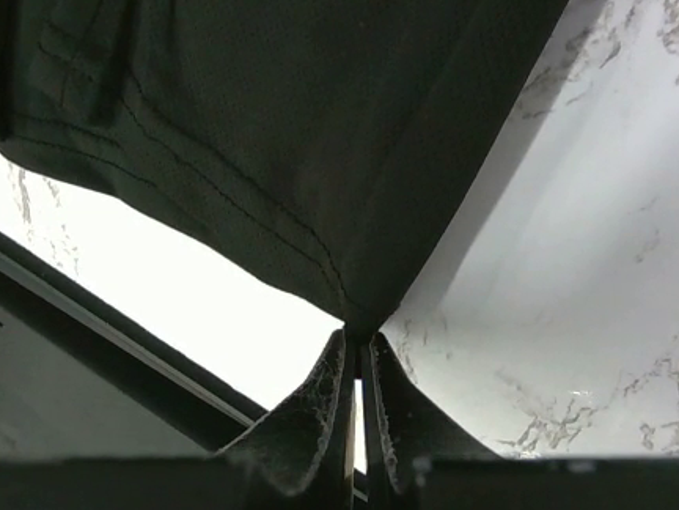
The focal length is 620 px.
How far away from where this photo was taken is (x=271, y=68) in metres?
0.144

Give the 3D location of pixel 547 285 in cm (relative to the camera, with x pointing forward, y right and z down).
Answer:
(13.4, 4.6, 0.7)

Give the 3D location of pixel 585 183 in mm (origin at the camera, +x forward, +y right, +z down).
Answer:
(123, 50, -15)

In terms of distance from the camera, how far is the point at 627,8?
0.360 ft

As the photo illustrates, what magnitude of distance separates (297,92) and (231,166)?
0.091ft

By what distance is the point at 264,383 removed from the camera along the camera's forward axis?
7.19 inches

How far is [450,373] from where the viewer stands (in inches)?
6.01

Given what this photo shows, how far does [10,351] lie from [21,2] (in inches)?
5.15

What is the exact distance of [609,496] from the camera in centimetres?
3.2

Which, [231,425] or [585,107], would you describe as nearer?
[585,107]

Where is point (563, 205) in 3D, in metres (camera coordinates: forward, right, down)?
(0.126, 0.047, -0.010)

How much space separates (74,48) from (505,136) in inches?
4.30

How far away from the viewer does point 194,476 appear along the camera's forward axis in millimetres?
34

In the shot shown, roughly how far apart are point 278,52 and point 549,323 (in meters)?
0.087

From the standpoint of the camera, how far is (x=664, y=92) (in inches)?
4.38

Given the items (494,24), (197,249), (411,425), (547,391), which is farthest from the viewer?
(197,249)

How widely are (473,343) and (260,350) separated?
6.5cm

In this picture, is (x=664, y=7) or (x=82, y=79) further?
(x=82, y=79)

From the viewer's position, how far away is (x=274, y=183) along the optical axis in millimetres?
155

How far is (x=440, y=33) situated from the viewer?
0.404 ft

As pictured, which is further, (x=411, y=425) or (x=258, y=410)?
(x=258, y=410)

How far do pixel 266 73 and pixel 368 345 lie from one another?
67mm

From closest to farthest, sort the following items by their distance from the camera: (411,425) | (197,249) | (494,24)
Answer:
1. (411,425)
2. (494,24)
3. (197,249)
